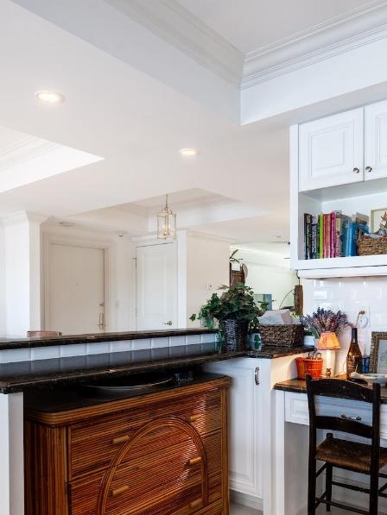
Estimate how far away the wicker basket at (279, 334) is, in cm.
282.4
